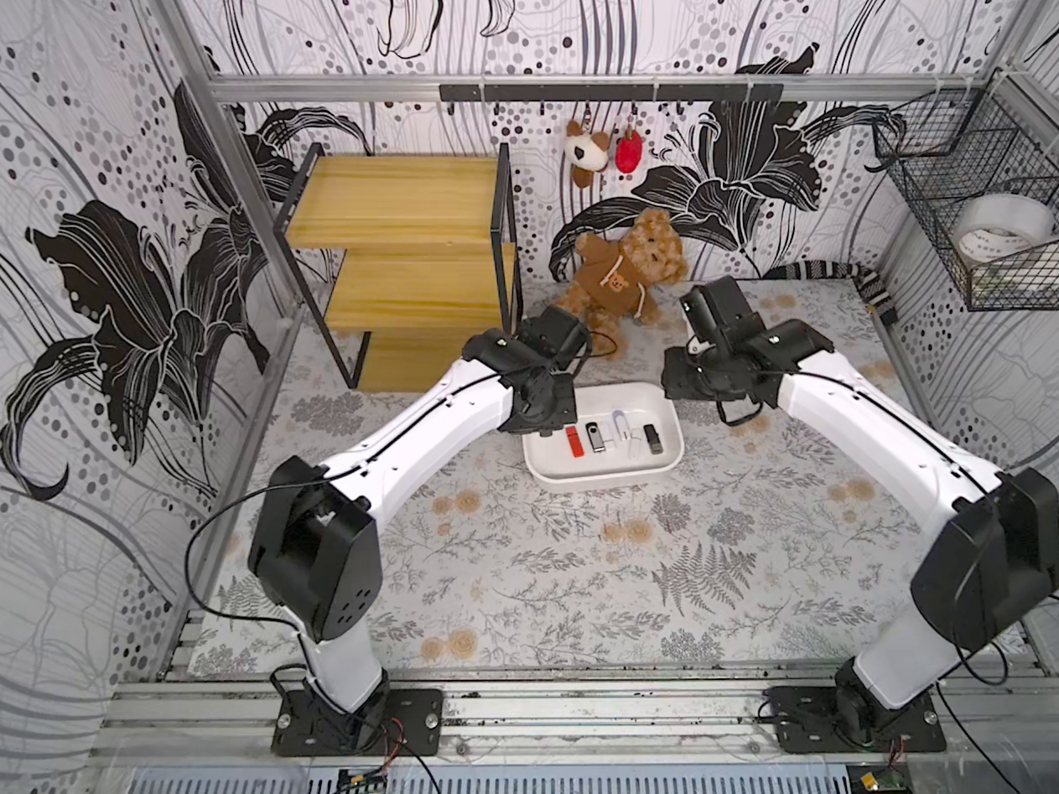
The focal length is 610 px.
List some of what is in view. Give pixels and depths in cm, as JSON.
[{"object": "striped fabric piece", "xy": [869, 280], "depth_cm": 123.1}, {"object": "black wire basket", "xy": [1020, 213], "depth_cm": 73.9}, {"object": "white tape roll", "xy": [997, 224], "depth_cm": 73.5}]
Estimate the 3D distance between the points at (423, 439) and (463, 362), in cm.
9.5
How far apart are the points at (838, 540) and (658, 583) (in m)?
0.28
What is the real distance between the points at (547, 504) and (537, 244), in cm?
51.4
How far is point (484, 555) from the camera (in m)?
0.90
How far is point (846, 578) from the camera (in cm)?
86.4
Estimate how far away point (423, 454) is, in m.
0.51
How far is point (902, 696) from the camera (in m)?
0.61
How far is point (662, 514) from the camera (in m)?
0.93
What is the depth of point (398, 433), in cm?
51.3
